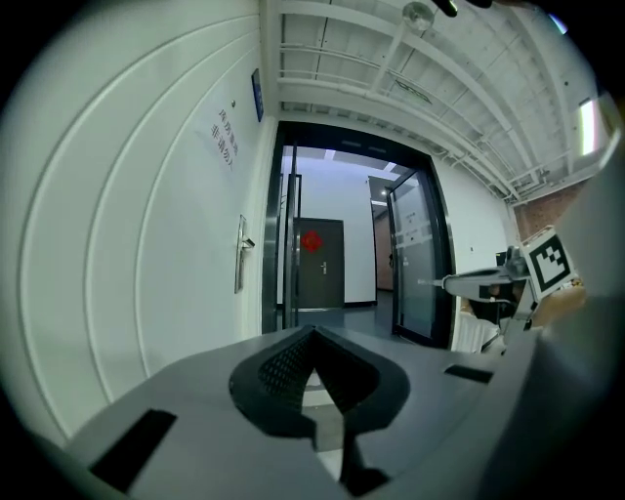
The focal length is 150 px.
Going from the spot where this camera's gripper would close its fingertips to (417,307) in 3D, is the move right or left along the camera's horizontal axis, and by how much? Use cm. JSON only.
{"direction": "right", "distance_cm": 132.9}

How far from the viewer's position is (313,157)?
416.8cm

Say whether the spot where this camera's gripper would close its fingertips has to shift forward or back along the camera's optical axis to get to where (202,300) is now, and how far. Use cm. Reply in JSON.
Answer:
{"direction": "forward", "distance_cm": 20.7}

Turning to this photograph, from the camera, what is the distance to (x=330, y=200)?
13.344 feet

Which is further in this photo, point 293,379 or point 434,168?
point 434,168

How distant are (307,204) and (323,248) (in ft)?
4.297

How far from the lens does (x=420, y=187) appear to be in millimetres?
1513

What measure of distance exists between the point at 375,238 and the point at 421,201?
2722 mm

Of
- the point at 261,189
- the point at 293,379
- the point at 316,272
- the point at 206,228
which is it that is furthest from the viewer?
the point at 316,272

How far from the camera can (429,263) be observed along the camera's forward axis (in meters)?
1.422

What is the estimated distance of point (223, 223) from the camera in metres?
0.440

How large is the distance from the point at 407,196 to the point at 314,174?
10.246 ft

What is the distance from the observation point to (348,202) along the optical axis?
4.115 metres

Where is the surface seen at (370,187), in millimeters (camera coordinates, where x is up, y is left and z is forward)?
(2072, -1943, 4391)

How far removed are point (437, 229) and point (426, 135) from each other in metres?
1.121

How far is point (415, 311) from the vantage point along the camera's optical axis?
61.78 inches

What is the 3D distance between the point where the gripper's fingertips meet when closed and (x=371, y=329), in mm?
2487

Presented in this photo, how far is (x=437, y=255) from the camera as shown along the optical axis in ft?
4.261

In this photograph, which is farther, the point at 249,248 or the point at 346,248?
the point at 346,248

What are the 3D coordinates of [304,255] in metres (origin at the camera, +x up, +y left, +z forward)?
(-0.123, 0.169, 3.703)

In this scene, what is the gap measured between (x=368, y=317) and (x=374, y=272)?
1469mm

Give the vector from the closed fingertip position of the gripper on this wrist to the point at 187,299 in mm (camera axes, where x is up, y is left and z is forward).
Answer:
(-52, 275, 145)

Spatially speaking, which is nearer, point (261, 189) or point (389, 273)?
point (261, 189)

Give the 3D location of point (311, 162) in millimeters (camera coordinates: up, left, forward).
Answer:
(2768, -5, 4230)

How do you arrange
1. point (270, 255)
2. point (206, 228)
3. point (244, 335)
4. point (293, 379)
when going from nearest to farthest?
point (293, 379) < point (206, 228) < point (244, 335) < point (270, 255)

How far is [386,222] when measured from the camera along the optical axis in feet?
14.333

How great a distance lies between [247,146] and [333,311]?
3484 millimetres
